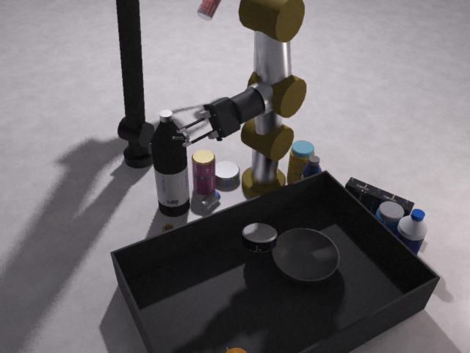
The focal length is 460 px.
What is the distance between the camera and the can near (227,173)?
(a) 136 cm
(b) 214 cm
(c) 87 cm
a
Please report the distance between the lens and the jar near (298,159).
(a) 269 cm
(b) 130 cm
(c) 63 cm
b
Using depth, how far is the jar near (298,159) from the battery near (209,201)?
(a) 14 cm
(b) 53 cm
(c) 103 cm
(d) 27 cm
d
